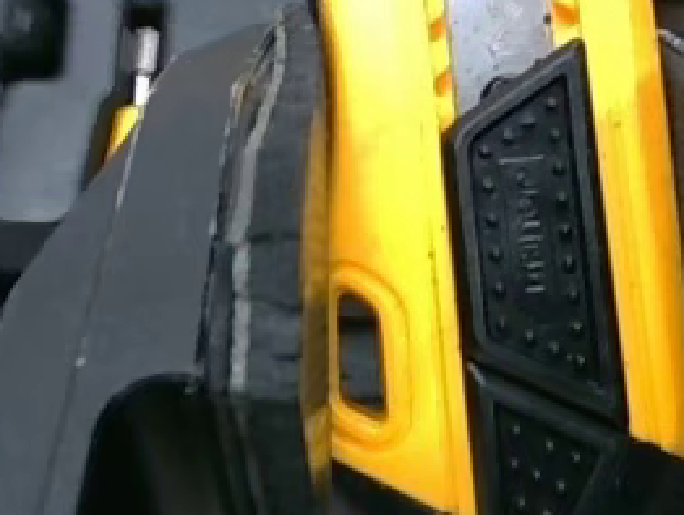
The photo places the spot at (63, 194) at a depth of 159 millimeters.
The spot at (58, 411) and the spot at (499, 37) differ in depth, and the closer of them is the spot at (58, 411).
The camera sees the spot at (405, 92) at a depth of 89 millimeters.
